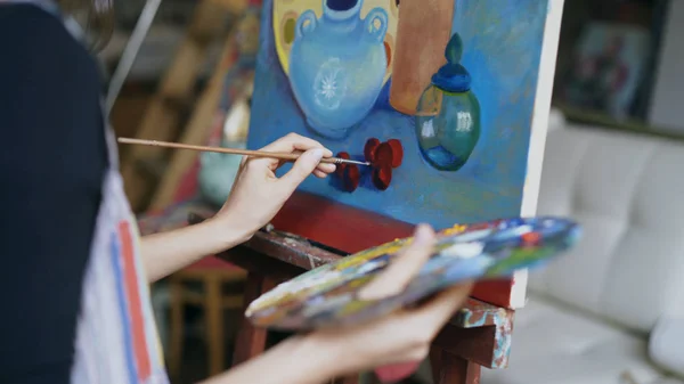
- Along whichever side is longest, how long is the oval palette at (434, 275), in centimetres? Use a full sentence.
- The longest visible dimension of the oval palette at (434, 275) is 33.4 cm.
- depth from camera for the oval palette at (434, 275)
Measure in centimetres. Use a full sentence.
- From the lens, the oval palette at (434, 275) is about 102.1 cm away.
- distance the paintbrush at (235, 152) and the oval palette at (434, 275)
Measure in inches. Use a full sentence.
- In the real scene, the paintbrush at (235, 152) and the oval palette at (434, 275) are separated by 15.6 in, point to point.
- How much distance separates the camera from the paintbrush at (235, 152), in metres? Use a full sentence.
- In camera coordinates, the paintbrush at (235, 152) has a depth of 1.328 m.
